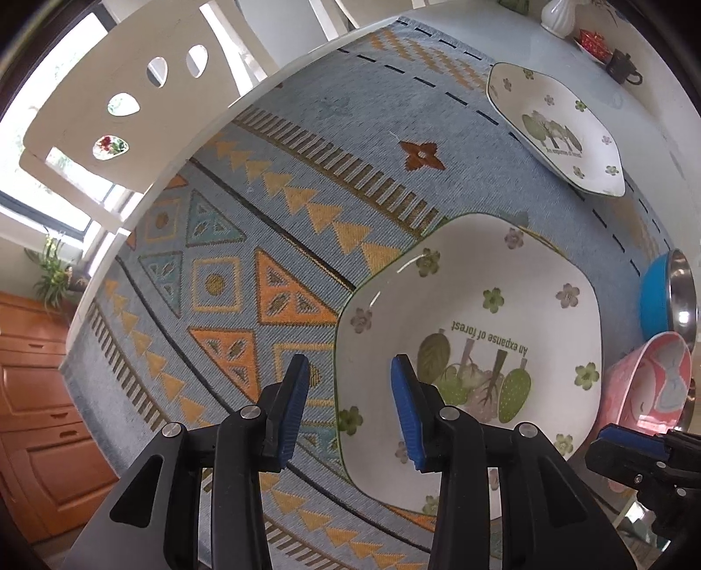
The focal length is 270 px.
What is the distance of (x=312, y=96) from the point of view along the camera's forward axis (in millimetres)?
220

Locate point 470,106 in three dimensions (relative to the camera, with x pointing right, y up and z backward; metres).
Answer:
(0.126, 0.193, -0.208)

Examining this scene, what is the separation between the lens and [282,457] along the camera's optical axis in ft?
0.213

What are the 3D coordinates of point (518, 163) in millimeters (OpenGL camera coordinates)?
(159, 121, -194)

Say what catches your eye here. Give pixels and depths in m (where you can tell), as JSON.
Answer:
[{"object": "white chair", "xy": [109, 83]}, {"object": "white floral plate", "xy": [473, 307], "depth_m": 0.180}, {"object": "patterned blue table runner", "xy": [272, 184], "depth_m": 0.204}]

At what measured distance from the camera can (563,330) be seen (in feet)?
0.546

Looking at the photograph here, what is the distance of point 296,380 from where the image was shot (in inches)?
3.81

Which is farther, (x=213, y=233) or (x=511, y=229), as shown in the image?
(x=213, y=233)

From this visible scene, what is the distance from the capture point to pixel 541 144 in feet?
0.642

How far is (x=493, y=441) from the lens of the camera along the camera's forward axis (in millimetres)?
68

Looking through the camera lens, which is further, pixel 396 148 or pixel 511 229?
pixel 396 148

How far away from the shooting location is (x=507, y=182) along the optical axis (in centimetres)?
19.1

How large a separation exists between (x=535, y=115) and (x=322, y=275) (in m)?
0.304

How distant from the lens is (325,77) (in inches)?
8.85

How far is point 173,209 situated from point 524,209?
0.316 m

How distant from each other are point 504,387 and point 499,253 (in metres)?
0.100

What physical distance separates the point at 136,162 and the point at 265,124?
225mm
